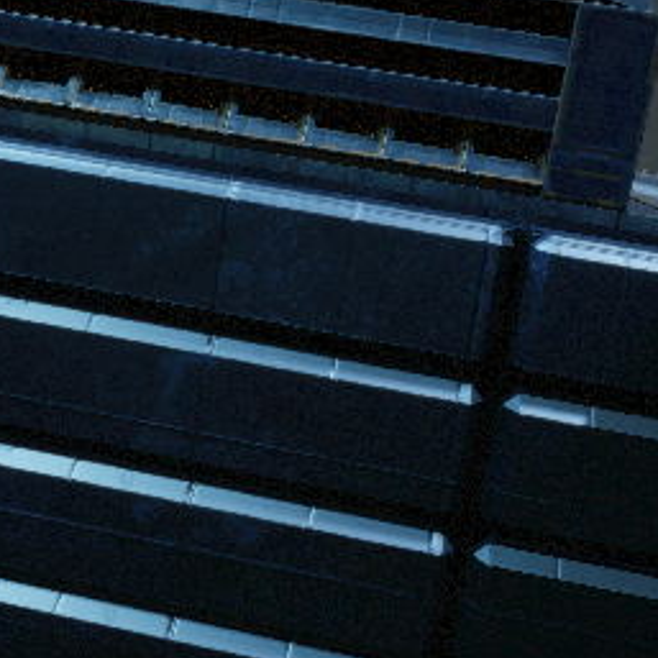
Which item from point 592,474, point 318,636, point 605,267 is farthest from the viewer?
point 318,636

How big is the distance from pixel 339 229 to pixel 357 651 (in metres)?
2.71

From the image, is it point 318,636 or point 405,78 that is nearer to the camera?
point 405,78

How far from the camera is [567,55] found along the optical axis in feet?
15.3

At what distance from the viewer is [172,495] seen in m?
5.20

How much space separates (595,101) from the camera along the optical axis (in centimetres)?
469

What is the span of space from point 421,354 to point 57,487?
241 centimetres

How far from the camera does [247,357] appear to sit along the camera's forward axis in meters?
4.92

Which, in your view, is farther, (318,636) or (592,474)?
(318,636)

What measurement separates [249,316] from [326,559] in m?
1.56

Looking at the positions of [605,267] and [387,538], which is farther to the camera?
[387,538]

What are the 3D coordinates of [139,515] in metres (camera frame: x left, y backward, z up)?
(1.17, -5.24, -1.12)

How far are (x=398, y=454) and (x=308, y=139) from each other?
1.97 meters

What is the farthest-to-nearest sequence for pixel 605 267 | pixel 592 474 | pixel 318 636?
1. pixel 318 636
2. pixel 592 474
3. pixel 605 267

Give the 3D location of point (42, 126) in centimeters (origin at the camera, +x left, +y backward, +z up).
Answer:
(183, -512, 131)

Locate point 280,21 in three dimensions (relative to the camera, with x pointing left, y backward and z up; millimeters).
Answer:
(296, -4798, 1884)

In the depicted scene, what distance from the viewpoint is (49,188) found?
188 inches

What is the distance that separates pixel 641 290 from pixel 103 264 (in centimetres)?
309

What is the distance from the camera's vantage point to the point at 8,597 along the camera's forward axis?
18.1 ft

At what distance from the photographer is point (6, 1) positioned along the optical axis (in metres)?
5.18

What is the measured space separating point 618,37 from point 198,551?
3989mm

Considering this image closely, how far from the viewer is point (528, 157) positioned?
5.01m
